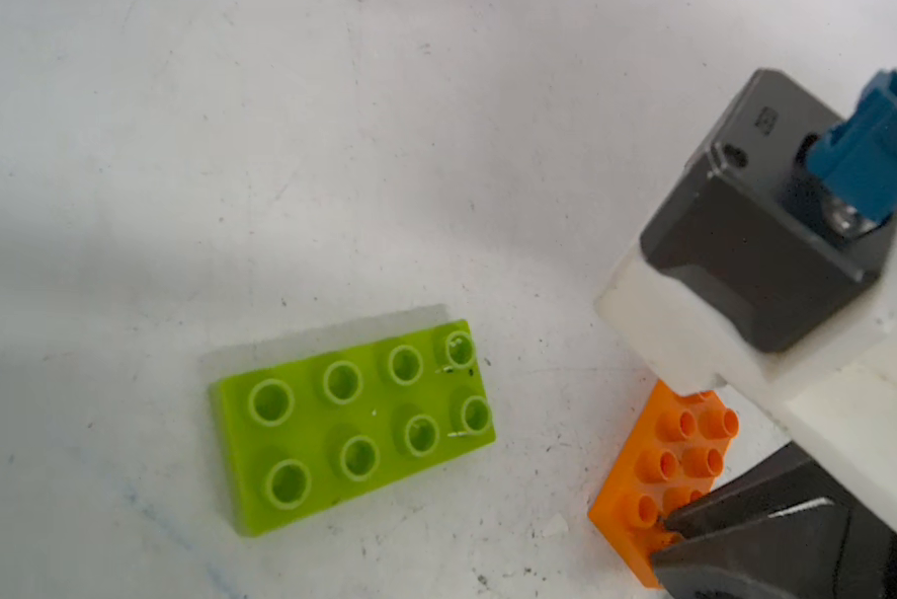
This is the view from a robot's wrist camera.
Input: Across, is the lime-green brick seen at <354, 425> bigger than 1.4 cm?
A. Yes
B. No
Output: A
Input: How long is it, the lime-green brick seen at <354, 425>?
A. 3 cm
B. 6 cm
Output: B
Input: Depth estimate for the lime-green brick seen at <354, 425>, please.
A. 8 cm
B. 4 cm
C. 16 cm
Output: C
